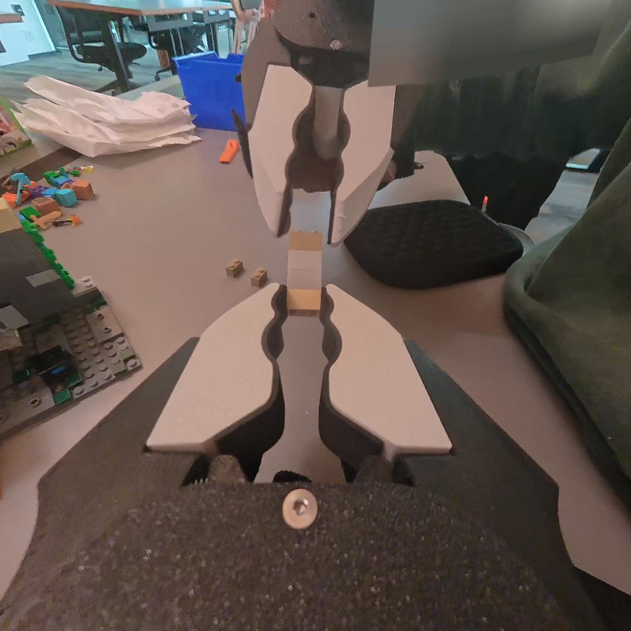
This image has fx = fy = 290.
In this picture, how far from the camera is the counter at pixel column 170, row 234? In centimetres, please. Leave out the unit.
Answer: 30.1
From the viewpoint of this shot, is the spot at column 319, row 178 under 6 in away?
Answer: No
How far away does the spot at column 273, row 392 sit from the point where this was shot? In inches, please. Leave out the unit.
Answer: 3.0
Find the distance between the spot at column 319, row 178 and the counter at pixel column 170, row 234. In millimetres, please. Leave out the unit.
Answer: 187
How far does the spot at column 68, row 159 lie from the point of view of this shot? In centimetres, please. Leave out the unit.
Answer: 40.6
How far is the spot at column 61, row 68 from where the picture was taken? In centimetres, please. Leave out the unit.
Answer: 354.0
